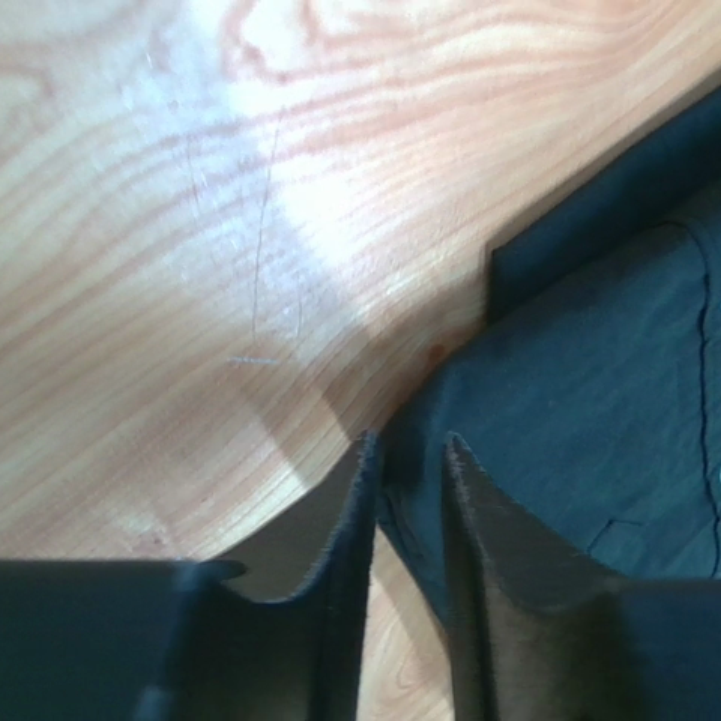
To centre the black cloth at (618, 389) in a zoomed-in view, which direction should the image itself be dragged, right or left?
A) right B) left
B
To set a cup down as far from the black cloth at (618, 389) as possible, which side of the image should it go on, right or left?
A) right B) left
B
